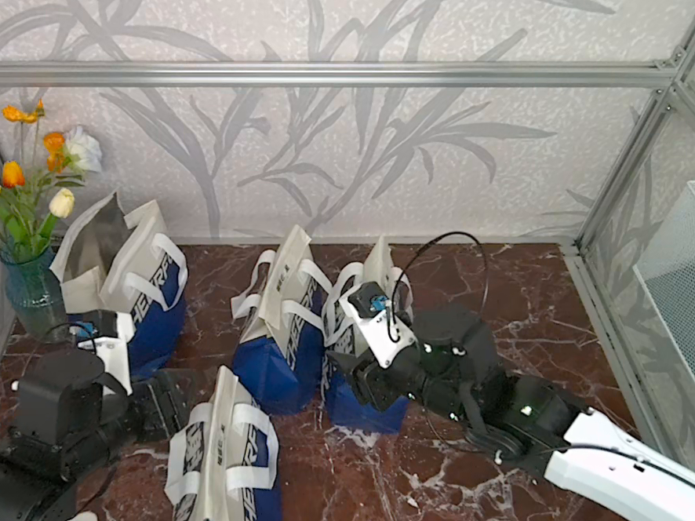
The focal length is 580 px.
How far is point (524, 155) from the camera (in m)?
1.119
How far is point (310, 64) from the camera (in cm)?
97.1
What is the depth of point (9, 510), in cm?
44.3
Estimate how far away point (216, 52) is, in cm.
95.5
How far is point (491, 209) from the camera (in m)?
1.226
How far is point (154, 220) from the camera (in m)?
0.917
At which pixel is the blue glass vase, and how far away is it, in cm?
(34, 289), 98.9 cm
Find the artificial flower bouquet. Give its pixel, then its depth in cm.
(21, 209), 93.2 cm
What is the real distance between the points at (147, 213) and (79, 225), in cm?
10.4
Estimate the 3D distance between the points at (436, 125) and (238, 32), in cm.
39.7
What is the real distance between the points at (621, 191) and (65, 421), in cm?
110.5
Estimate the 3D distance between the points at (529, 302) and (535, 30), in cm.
49.4
